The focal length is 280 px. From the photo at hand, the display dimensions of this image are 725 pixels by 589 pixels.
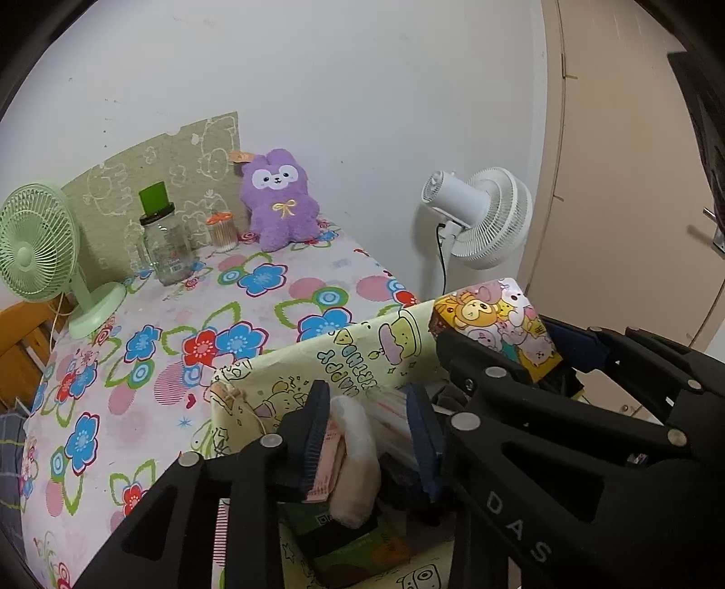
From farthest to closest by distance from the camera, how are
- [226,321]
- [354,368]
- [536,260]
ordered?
1. [536,260]
2. [226,321]
3. [354,368]

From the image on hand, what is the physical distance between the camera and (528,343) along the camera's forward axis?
0.366ft

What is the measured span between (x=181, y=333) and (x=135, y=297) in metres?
0.220

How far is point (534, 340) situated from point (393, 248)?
73.5 centimetres

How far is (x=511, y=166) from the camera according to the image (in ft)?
2.683

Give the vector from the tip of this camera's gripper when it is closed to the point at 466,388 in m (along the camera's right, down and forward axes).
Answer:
(0.037, -0.009, -0.036)

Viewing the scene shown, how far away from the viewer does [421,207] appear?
76.8 centimetres

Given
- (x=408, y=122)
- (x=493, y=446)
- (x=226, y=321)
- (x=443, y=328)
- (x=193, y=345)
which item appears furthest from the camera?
(x=408, y=122)

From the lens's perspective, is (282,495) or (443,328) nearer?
(282,495)

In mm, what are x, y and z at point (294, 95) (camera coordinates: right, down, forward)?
(-151, -473, 441)

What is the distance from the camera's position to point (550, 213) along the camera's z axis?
34.27 inches

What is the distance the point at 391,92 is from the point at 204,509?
2.520 feet

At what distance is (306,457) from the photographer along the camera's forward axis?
2.95 inches

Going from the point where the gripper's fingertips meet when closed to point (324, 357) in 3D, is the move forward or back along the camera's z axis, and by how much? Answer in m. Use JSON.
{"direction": "forward", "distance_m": 0.046}

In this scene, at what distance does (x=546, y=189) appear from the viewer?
33.10 inches

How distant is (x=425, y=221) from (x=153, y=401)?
80.9 cm

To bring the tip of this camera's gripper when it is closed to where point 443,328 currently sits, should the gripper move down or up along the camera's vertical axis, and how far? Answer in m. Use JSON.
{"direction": "up", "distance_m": 0.029}

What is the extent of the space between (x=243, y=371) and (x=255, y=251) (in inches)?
15.58

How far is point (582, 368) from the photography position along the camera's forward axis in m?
0.098

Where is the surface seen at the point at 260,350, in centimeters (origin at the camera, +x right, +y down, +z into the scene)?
(-11.9, 3.8, 30.1)

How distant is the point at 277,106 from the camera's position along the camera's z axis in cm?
44.3

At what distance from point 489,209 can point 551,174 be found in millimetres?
527

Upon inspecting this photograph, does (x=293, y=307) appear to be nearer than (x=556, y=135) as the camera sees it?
Yes

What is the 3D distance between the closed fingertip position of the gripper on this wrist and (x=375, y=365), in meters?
0.072

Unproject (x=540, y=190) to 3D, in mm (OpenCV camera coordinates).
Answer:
(695, -502, 868)

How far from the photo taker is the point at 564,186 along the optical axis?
0.756 m

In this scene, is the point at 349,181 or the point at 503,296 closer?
the point at 503,296
